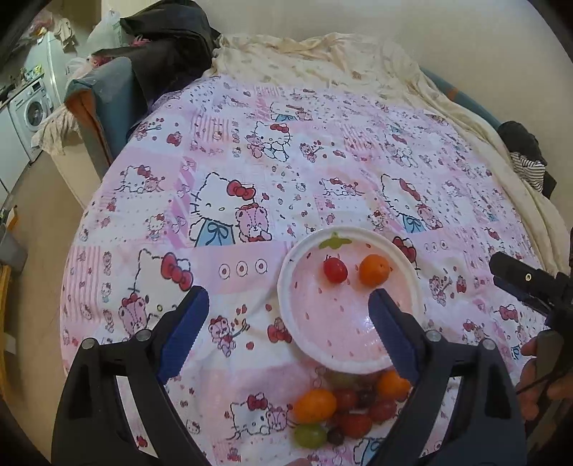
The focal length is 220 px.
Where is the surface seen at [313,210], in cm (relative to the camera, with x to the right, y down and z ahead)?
(3.8, -3.0, 32.9)

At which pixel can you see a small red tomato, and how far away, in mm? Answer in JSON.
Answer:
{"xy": [336, 270], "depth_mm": 270}

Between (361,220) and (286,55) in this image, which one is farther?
(286,55)

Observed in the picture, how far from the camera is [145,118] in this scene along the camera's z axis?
0.313m

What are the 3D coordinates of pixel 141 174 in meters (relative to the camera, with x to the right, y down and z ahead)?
(-0.221, -0.083, 0.273)

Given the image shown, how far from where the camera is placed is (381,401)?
17.6 centimetres

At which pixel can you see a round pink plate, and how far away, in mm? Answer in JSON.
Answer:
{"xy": [353, 352], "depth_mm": 221}

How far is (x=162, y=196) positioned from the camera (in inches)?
10.62

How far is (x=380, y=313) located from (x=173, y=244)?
237mm

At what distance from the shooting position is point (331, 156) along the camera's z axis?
0.422m

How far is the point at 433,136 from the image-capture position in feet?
1.977

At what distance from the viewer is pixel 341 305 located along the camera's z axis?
0.263 metres

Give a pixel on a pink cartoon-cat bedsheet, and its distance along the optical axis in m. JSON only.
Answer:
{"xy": [229, 151], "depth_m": 0.368}

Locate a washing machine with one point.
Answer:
(30, 107)

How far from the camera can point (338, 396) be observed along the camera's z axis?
0.599 ft

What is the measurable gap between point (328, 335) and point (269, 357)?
0.075 metres

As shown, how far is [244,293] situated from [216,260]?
0.052 metres

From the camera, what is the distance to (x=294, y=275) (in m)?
0.266

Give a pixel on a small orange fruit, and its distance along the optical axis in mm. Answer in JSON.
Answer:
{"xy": [374, 269], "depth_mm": 264}

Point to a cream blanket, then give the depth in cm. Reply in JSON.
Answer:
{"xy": [322, 60], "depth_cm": 95.5}

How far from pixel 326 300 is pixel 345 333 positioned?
48 mm

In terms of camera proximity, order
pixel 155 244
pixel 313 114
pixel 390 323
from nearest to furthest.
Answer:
pixel 390 323
pixel 155 244
pixel 313 114

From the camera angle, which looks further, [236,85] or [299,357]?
[236,85]
